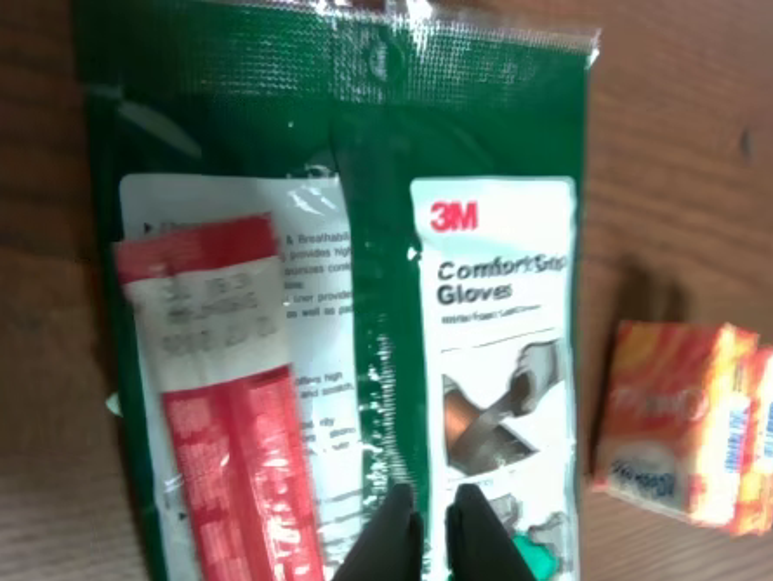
<question>Using clock directions with 12 straight ahead, is the red strip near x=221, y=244 nearer 9 o'clock or 3 o'clock for someone in front of the camera facing it?</question>
<answer>3 o'clock</answer>
<question>If you had to nudge the red strip out of the gripper's reach, which direction, right or left, in the camera frame would you nudge it?</question>
<answer>left</answer>
<question>Where should a highlight box go to cover the orange box near x=669, y=461, right or left?</question>
<answer>right</answer>
